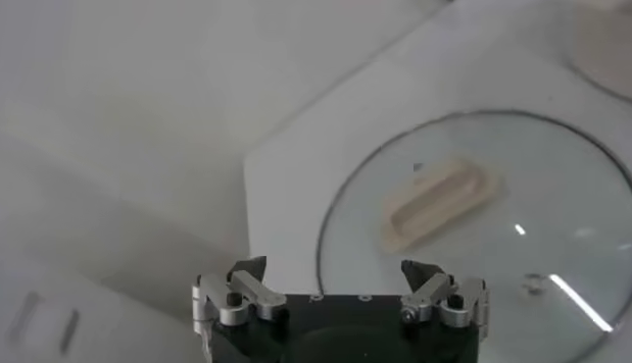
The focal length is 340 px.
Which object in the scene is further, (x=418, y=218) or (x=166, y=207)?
(x=166, y=207)

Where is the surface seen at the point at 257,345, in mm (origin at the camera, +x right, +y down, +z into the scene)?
(-22, 63, 128)

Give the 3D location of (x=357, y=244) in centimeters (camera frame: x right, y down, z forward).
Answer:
(4.4, 6.6, 35.4)

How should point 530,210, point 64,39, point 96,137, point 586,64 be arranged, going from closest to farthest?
1. point 530,210
2. point 586,64
3. point 64,39
4. point 96,137

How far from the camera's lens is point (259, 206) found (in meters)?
0.503

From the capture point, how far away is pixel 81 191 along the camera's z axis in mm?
565

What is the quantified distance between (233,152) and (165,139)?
0.111m

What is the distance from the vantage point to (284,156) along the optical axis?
0.541 metres

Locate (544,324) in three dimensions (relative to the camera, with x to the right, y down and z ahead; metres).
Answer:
(0.154, 0.097, 0.223)

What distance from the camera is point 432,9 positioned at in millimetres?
543

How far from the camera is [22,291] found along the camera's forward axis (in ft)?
1.539

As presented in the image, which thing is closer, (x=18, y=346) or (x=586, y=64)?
(x=586, y=64)

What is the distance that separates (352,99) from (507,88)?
223 mm

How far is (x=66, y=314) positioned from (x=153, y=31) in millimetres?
429

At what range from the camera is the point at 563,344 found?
8.33 inches

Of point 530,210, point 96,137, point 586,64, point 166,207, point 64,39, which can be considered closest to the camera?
point 530,210

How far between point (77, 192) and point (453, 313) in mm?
628

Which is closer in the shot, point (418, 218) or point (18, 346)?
point (418, 218)

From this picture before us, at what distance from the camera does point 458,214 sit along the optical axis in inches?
11.19

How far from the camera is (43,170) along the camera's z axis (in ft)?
1.736

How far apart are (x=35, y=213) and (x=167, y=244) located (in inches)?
8.64

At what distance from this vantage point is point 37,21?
428mm

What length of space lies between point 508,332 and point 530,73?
0.273 metres
